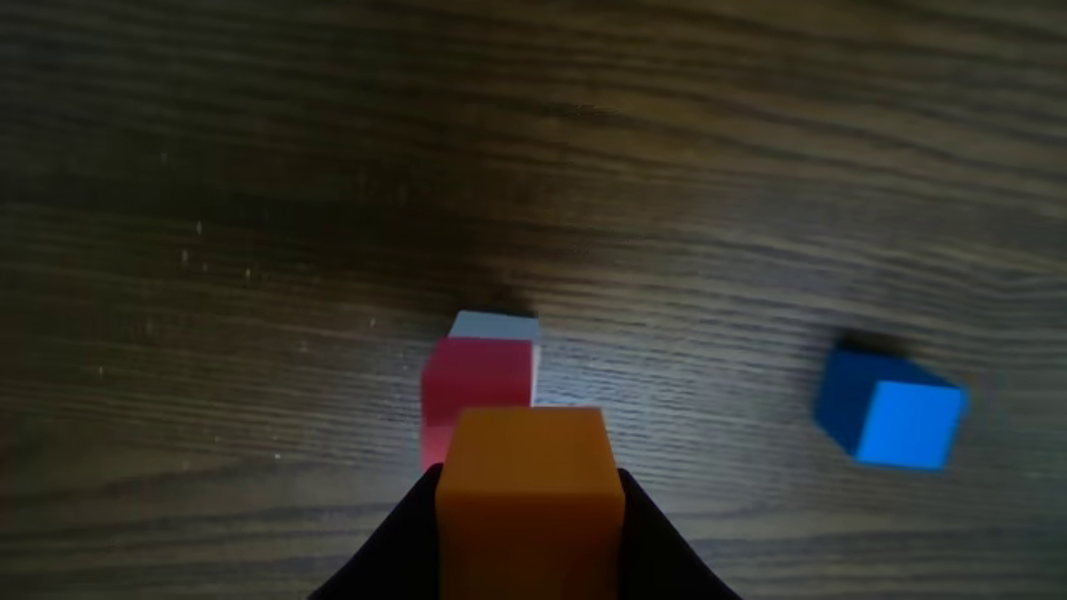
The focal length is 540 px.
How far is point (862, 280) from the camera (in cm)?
17.0
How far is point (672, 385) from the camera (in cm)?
17.9
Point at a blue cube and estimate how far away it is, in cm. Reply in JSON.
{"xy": [894, 422], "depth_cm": 15.4}
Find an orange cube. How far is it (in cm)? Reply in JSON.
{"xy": [532, 475], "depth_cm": 8.2}
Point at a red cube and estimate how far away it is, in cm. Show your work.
Position in the image: (480, 387)
Edges: (422, 403), (530, 403)
Apparent span = 530 - 422 = 108 px
Real span: about 2.5 cm
Depth = focal length * real span / apparent span = 540 * 2.5 / 108 = 12.5 cm
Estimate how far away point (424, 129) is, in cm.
15.9
